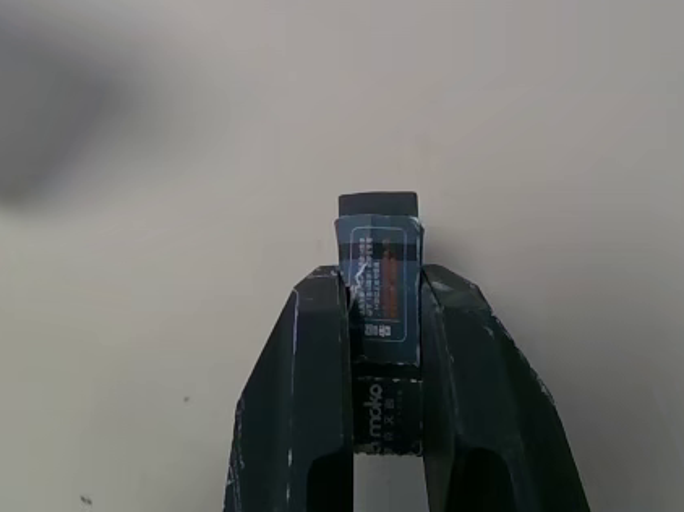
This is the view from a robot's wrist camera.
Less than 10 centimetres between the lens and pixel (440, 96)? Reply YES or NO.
NO.
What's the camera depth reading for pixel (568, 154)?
15.8 centimetres.
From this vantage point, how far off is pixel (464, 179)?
15.6 centimetres.
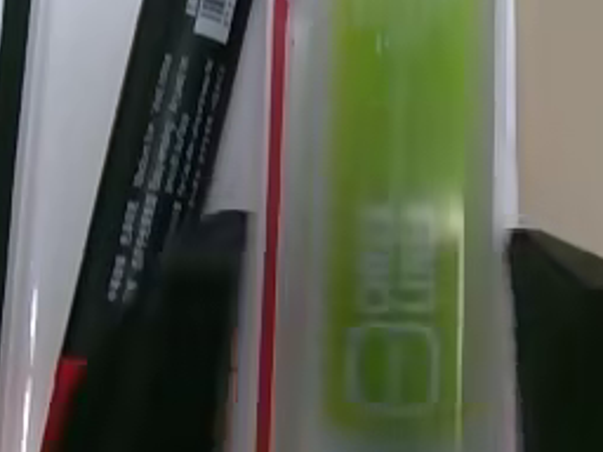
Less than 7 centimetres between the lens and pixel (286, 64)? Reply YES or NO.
NO.
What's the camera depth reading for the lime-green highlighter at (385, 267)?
14.2 centimetres.
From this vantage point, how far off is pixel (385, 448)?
13.8 centimetres.
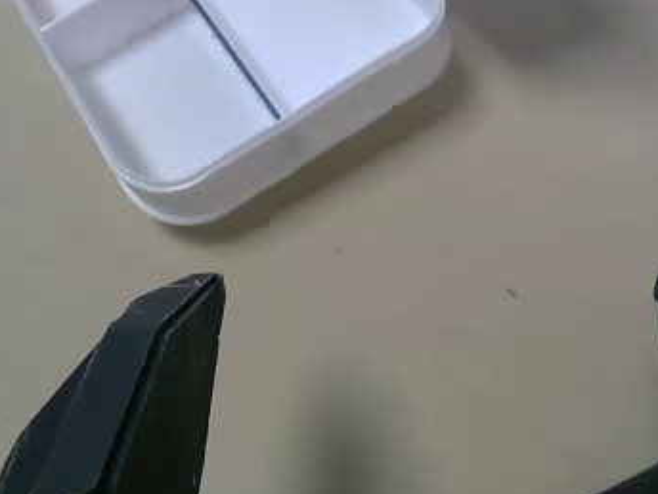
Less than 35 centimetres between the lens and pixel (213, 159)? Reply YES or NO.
YES.
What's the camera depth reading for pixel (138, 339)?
9.8 centimetres.
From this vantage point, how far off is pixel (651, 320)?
15.9 centimetres.
